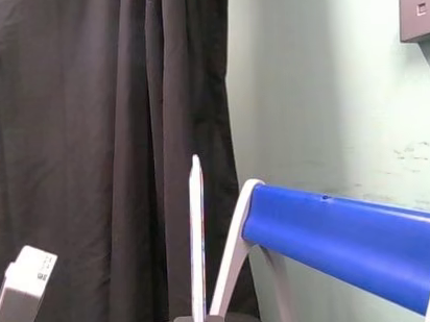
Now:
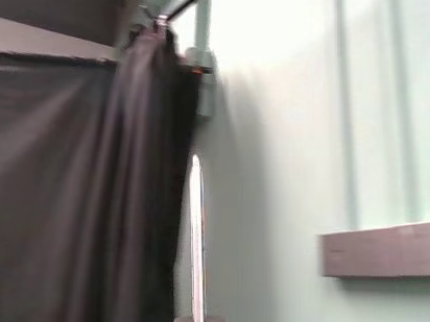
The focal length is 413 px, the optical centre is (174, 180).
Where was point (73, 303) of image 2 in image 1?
[119, 124]
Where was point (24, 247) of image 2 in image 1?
[60, 76]
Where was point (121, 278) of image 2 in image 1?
[165, 87]
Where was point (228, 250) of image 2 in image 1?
[281, 52]
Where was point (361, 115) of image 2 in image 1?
out of view
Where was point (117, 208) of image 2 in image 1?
[151, 13]
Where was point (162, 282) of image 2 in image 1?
[210, 90]
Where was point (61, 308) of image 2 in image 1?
[108, 134]
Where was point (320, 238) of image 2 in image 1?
out of view
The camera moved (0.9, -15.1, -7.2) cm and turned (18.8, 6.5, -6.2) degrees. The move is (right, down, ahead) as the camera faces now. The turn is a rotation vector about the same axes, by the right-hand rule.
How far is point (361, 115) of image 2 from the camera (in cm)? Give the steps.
Same point in image 1: out of view, so can't triangulate
Depth ≈ 83.5 cm
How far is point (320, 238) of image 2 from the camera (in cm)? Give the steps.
Same point in image 1: out of view, so can't triangulate
Depth ≈ 84.5 cm
